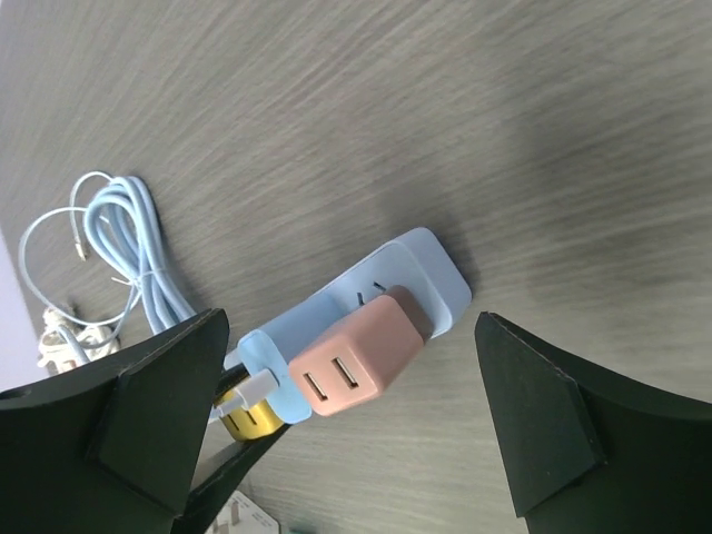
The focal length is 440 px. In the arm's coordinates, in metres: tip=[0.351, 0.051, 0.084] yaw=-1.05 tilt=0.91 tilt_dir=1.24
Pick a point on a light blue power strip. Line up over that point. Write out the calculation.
Light blue power strip: at (414, 261)
Where the gripper would land: (364, 312)
Error right in the picture ≈ 0.003 m
Error up in the picture ≈ 0.015 m
Picture right, in the arm's axes = (cos(yaw), sin(yaw)) = (cos(-1.05), sin(-1.05)) = (0.498, -0.867)
Picture up, in the arm's axes = (-sin(yaw), cos(yaw)) = (0.867, 0.498)
Move = error right · picture right + error up · picture up = 0.003 · (0.498, -0.867) + 0.015 · (0.867, 0.498) = (0.014, 0.005) m
Target = tip + move = (0.351, 0.051) + (0.014, 0.005) = (0.365, 0.056) m
Length of the move = √(0.014² + 0.005²) = 0.015 m
Lined up to begin with (within 0.02 m)? 0.015 < 0.02, so yes
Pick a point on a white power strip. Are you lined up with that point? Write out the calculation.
White power strip: at (240, 516)
Where the gripper would land: (364, 312)
Error right in the picture ≈ -0.167 m
Error up in the picture ≈ -0.231 m
Picture right, in the arm's axes = (cos(yaw), sin(yaw)) = (cos(-1.05), sin(-1.05)) = (0.498, -0.867)
Picture up, in the arm's axes = (-sin(yaw), cos(yaw)) = (0.867, 0.498)
Move = error right · picture right + error up · picture up = -0.167 · (0.498, -0.867) + (-0.231) · (0.867, 0.498) = (-0.283, 0.030) m
Target = tip + move = (0.351, 0.051) + (-0.283, 0.030) = (0.068, 0.081) m
Length of the move = √((-0.283)² + 0.030²) = 0.285 m
Lined up (within 0.02 m)? 0.285 ≥ 0.02, so no
